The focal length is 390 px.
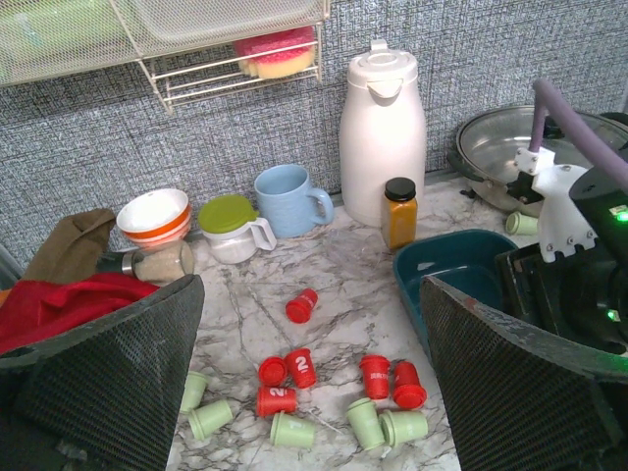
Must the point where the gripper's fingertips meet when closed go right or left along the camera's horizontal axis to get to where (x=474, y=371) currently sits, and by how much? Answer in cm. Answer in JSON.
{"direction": "right", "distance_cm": 4.8}

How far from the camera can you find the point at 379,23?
0.571 m

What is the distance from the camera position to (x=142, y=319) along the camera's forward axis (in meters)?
0.100

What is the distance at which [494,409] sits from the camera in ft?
0.293

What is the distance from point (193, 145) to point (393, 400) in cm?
48.8

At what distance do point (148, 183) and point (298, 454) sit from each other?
0.491 m

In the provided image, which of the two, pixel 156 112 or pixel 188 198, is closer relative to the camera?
pixel 156 112

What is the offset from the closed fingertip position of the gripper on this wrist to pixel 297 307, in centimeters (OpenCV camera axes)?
(-1.4, 7.4, 35.3)

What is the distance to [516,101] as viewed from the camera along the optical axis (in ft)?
2.352

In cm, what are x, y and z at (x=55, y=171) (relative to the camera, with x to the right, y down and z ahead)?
(-40.9, -10.4, 60.3)

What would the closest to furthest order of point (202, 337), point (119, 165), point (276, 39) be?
point (276, 39) < point (202, 337) < point (119, 165)

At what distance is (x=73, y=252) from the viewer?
23.69 inches

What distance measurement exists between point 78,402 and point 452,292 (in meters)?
0.101

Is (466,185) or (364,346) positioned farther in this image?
(466,185)

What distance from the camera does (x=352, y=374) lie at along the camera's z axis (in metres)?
0.459

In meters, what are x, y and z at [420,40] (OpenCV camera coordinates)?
(0.169, -0.311, 0.603)

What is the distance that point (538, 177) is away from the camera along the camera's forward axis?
0.287 metres

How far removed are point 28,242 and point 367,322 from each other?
602mm

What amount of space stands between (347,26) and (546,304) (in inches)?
18.69

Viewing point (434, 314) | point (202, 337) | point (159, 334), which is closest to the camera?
point (159, 334)

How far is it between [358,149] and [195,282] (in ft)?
1.467

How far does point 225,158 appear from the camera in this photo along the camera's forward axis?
2.172 feet

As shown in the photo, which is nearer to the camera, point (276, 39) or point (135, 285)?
point (276, 39)

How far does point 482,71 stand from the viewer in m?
0.663

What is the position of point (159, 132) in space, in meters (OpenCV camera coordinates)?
(-0.244, -0.165, 0.606)

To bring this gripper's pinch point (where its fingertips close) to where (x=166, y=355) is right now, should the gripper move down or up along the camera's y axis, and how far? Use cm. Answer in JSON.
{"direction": "down", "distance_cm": 1.8}

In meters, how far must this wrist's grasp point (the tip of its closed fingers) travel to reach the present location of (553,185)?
0.231
